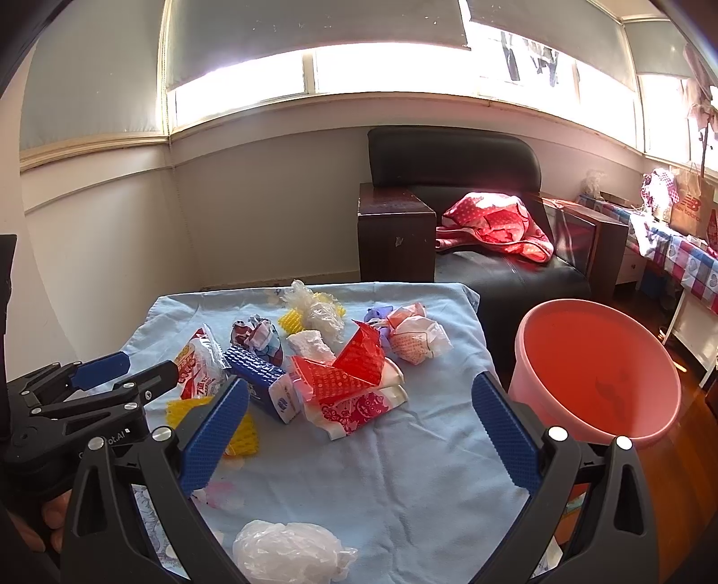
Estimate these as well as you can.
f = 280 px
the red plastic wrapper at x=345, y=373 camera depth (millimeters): 184
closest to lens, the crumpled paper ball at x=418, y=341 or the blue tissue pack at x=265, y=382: blue tissue pack
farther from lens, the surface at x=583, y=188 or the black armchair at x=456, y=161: surface at x=583, y=188
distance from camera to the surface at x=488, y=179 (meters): 1.008
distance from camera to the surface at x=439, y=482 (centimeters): 16.2
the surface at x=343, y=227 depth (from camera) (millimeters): 1325
